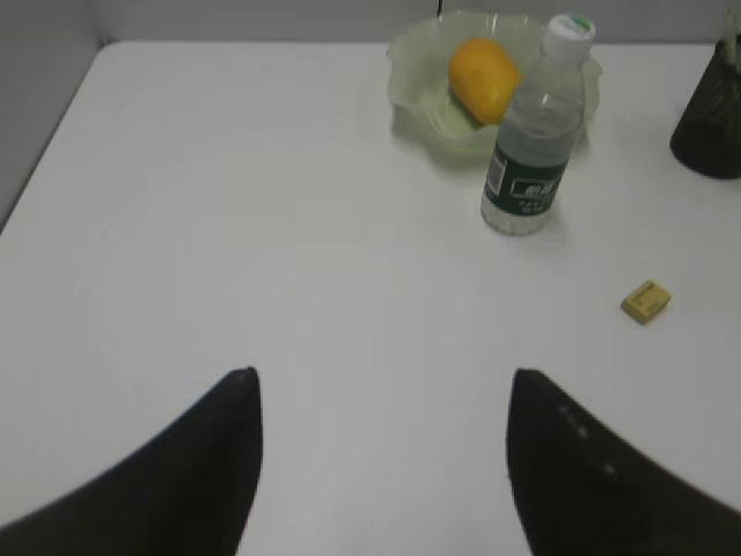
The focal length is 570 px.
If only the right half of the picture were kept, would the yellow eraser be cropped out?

no

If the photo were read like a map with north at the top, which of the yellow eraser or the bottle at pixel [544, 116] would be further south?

the yellow eraser

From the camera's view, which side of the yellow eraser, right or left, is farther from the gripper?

right

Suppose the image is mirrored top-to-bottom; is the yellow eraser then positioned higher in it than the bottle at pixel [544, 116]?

yes

